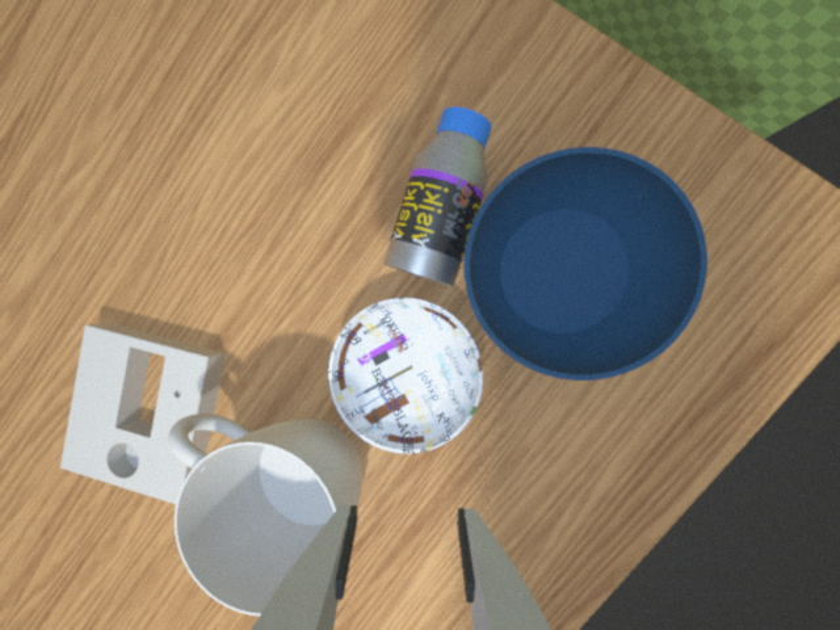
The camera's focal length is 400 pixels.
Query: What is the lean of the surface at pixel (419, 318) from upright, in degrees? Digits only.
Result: 52
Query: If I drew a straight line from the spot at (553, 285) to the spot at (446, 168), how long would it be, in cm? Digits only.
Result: 9.5
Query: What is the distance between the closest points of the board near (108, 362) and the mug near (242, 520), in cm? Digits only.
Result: 1.3
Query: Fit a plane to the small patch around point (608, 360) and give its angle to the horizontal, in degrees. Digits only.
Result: 75
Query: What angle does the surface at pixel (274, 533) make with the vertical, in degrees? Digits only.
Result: 11
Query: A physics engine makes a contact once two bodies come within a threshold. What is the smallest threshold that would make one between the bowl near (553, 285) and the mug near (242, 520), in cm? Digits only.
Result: 10.9
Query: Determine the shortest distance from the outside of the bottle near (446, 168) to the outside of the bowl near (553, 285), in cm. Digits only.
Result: 0.5
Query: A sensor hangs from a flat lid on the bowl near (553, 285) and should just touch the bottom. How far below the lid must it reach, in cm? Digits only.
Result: 4.1
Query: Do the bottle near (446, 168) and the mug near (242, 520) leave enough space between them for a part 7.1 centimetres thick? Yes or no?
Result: yes
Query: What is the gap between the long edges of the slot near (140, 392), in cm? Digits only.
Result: 2.7
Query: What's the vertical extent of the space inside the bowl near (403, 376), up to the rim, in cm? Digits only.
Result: 2.0
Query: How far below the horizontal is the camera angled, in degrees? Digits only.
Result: 82
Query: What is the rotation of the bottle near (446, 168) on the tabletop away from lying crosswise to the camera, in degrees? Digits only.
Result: 72
